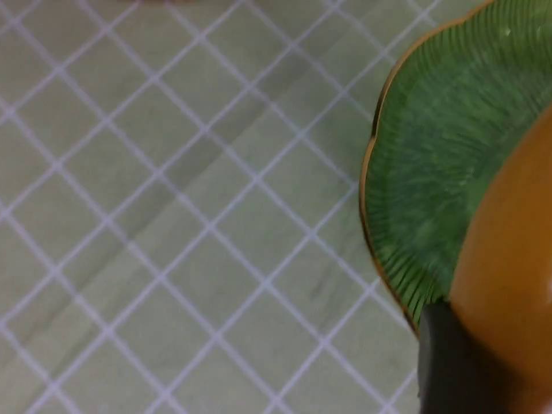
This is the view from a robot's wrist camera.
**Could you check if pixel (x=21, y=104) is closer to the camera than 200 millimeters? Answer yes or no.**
No.

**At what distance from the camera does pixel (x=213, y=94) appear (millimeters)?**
351 millimeters.

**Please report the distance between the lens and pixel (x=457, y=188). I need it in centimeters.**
32.1 centimeters.

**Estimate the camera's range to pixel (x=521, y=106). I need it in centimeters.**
33.0 centimeters.

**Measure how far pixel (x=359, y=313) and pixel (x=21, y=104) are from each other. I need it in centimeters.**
25.4 centimeters.

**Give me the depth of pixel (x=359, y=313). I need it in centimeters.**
30.5 centimeters.

